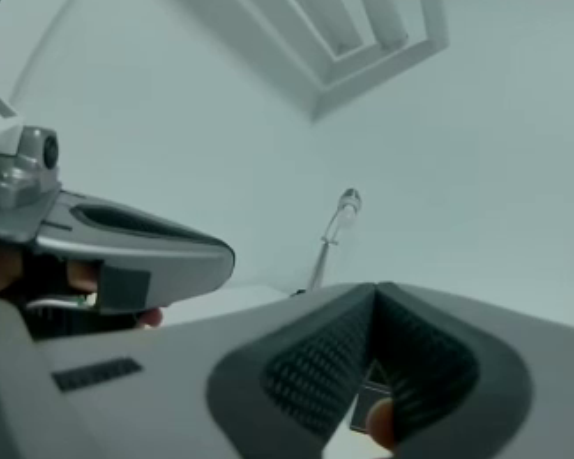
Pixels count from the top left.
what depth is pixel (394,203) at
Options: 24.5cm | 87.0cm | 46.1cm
87.0cm

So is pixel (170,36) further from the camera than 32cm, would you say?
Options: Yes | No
Yes

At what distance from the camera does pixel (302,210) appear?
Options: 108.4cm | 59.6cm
108.4cm

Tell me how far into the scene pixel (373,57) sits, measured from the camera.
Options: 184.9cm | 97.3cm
97.3cm

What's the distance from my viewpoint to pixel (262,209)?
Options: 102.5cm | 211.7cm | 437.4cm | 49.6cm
102.5cm

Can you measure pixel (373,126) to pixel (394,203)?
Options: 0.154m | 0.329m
0.329m

